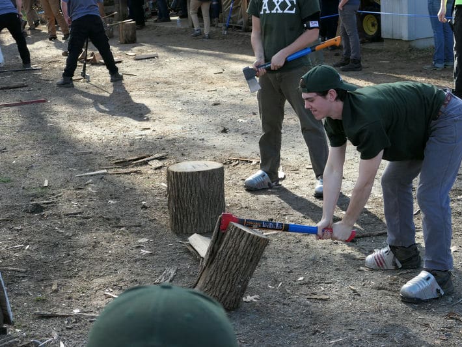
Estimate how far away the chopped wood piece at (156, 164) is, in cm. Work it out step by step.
Endpoints: (149, 165), (163, 163)
True size ≈ 16.1 cm
Apparent size = √((163 − 149)² + (165 − 163)²) = 14 px
Focal length ≈ 640 px
Distance from the camera = focal length × true size / apparent size = 640 × 16.1 / 14 = 736.0 cm
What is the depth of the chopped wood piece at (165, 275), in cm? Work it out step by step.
Endpoints: (175, 267), (159, 283)
True size ≈ 16.7 cm
Apparent size = √((175 − 159)² + (283 − 267)²) = 23 px
Distance from the camera = focal length × true size / apparent size = 640 × 16.7 / 23 = 464.7 cm
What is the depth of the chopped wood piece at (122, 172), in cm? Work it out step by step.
Endpoints: (107, 171), (142, 171)
True size ≈ 38.6 cm
Apparent size = 142 − 107 = 35 px
Distance from the camera = focal length × true size / apparent size = 640 × 38.6 / 35 = 705.8 cm
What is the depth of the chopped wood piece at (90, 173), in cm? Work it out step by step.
Endpoints: (74, 177), (107, 171)
True size ≈ 36.2 cm
Apparent size = √((107 − 74)² + (177 − 171)²) = 34 px
Distance from the camera = focal length × true size / apparent size = 640 × 36.2 / 34 = 681.4 cm
